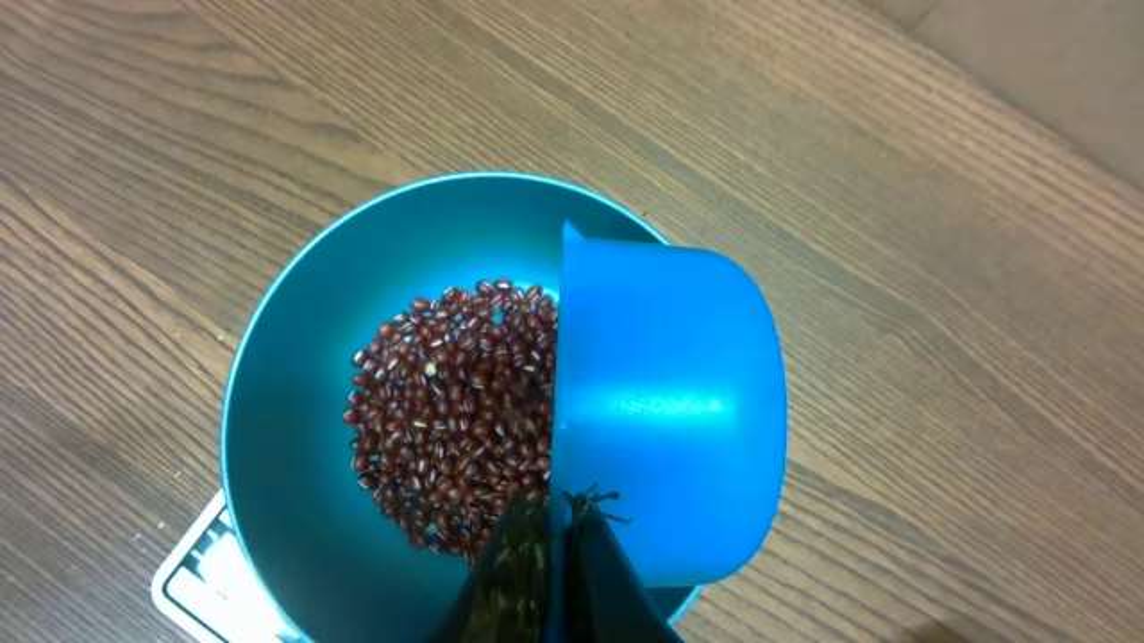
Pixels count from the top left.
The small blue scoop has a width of 0.04 m.
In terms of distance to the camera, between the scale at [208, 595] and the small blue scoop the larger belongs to the scale.
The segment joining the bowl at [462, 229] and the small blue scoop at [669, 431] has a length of 0.14 m.
